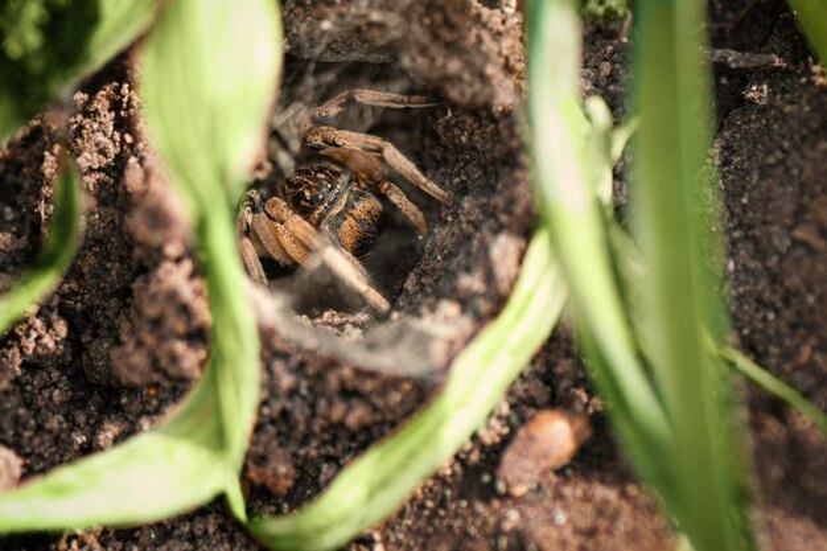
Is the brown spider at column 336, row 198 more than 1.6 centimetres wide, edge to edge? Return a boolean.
True

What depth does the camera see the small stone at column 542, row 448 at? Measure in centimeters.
17

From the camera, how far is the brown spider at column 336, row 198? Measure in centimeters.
23

